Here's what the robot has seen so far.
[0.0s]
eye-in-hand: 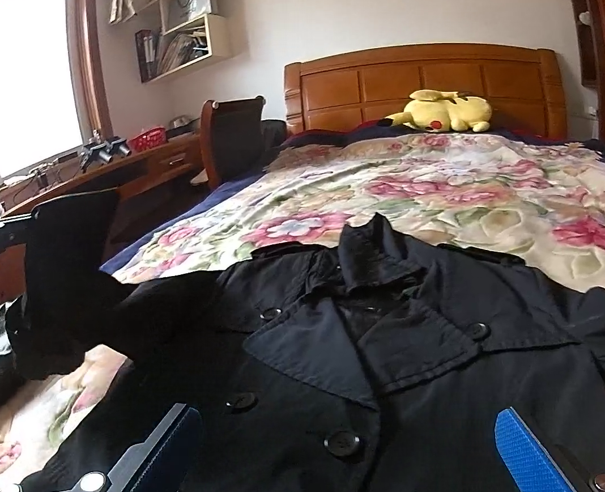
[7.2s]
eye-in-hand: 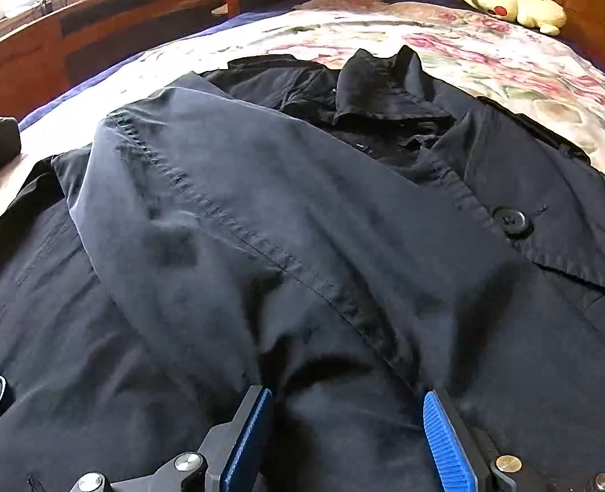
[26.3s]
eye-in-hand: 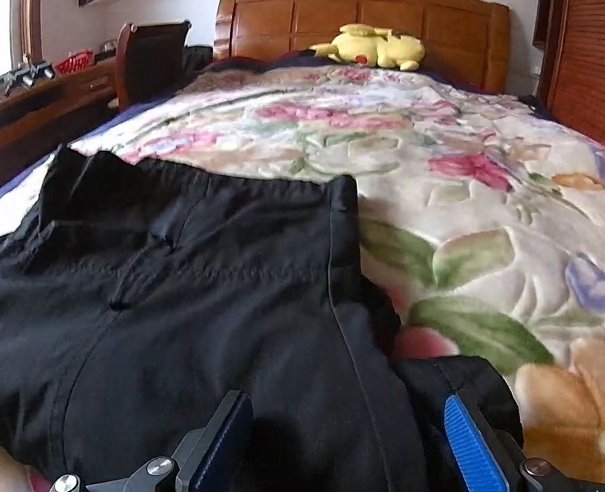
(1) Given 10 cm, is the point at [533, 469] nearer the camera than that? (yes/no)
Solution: yes
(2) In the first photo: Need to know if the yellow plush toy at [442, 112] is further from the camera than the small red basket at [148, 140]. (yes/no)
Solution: no
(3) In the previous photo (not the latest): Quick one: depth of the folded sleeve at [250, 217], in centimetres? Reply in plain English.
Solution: Close to 12.8 cm.
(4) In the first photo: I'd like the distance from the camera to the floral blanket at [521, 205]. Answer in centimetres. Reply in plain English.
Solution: It's roughly 57.8 cm from the lens.
